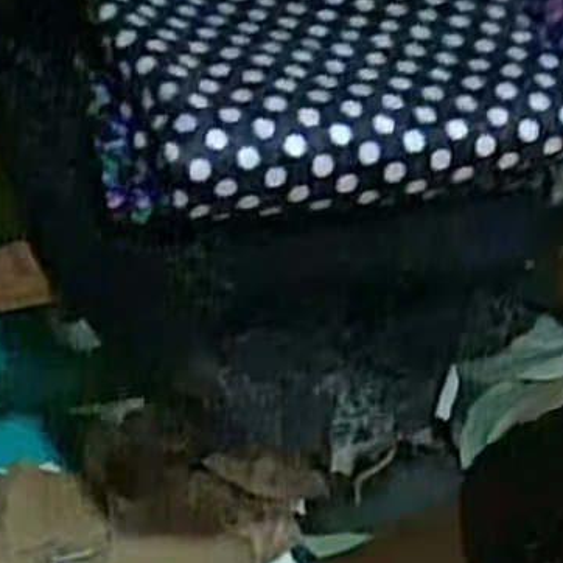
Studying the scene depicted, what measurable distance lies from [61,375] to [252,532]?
0.20 meters

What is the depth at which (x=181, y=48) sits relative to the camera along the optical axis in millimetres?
625

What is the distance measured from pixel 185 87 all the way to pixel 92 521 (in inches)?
14.44

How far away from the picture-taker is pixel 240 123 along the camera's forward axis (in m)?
0.59

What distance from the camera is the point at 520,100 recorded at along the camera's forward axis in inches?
25.39

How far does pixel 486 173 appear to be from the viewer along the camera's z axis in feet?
2.09

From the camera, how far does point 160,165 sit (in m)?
0.59

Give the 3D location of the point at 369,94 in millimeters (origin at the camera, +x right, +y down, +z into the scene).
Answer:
(41, -90, 625)

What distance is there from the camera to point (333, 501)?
0.86 metres

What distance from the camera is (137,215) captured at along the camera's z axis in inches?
24.65

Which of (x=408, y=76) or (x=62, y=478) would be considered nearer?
(x=408, y=76)

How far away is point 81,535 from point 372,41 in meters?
0.39

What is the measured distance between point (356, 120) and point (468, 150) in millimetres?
61

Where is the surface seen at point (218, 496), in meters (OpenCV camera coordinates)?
(-0.043, 0.150, 0.857)

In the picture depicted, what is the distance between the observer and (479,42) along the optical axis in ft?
2.21

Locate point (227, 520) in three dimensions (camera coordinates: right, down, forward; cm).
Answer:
(-3.6, 16.6, 85.1)

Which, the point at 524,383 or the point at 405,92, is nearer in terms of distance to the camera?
the point at 405,92

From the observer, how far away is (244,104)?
1.960 ft

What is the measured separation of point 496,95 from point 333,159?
3.87 inches

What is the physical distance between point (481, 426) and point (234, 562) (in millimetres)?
208
